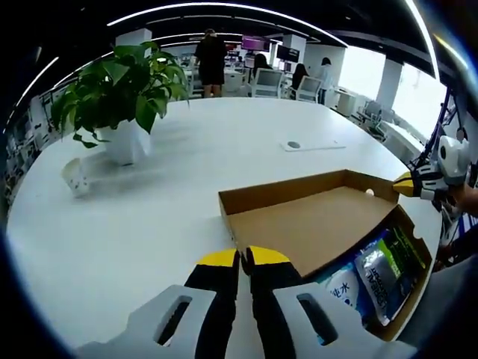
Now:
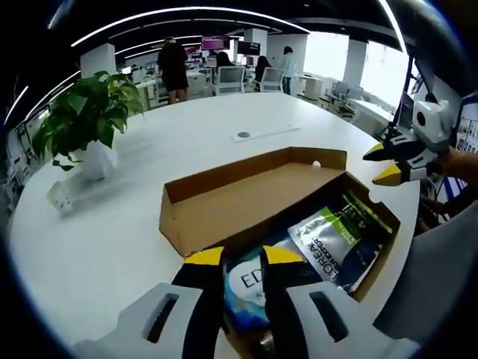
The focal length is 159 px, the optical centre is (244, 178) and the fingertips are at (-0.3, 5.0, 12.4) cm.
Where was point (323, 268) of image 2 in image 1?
[377, 299]
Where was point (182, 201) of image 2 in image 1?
[238, 214]
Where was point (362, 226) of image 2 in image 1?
[405, 260]
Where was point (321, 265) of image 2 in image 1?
[375, 296]
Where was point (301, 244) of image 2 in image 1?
[363, 275]
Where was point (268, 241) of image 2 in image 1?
[330, 270]
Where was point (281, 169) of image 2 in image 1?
[335, 192]
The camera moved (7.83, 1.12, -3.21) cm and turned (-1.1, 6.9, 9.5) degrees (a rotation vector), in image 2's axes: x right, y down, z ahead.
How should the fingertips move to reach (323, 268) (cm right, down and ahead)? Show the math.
Same point in image 1: (377, 299)
Lens distortion: too large to triangulate
Depth by eye ≈ 15.0 cm
Right of the camera ≈ 9.5 cm
Down from the camera ≈ 10.8 cm
From the fingertips = (right, down, depth) - fingertips = (9.5, 10.8, 15.0) - (-0.3, 5.0, 12.4) = (9.8, 5.8, 2.6) cm
Would the fingertips close on that exact spot? no
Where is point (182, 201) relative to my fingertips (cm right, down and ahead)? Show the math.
Same point in image 1: (238, 214)
Lens distortion: too large to triangulate
Depth by eye ≈ 26.9 cm
Right of the camera ≈ -11.1 cm
Down from the camera ≈ 4.2 cm
From the fingertips = (right, down, depth) - fingertips = (-11.1, 4.2, 26.9) - (-0.3, 5.0, 12.4) = (-10.8, -0.8, 14.5) cm
Would the fingertips close on that exact spot? no
